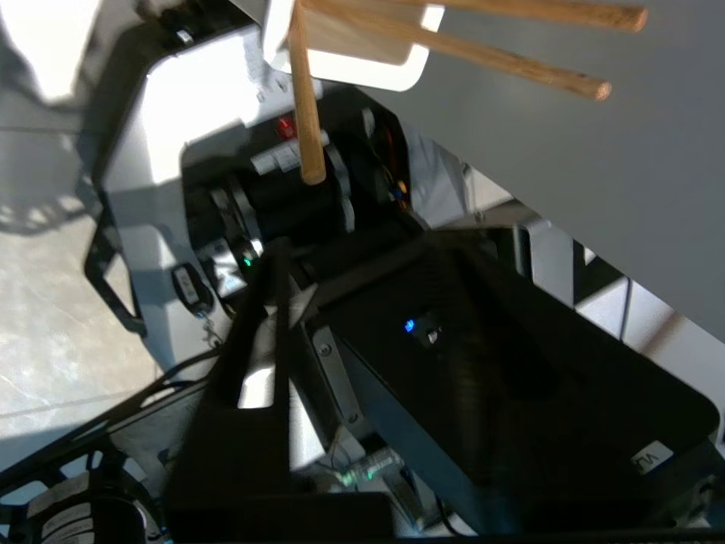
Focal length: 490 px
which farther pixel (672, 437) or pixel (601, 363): pixel (601, 363)
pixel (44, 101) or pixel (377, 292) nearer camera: pixel (377, 292)
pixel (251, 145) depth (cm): 56.7
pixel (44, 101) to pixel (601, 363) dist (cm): 72.8
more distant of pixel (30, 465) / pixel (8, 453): pixel (8, 453)
